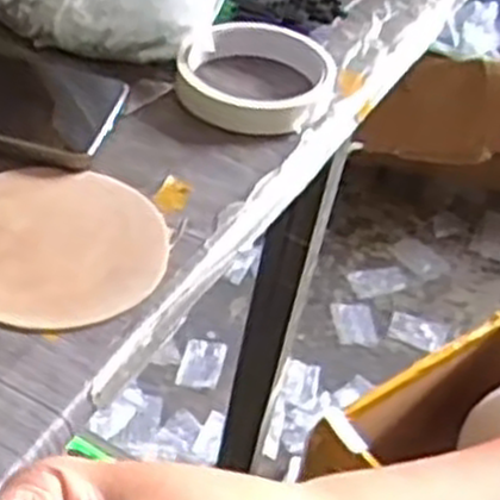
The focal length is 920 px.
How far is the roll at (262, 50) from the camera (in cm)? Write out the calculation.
Edges: (175, 79), (336, 79)
Real span: about 9.1 cm
Span in pixels = 336 - 175 = 161 px
Depth = focal length * real span / span in pixels = 920 * 9.1 / 161 = 52.0 cm
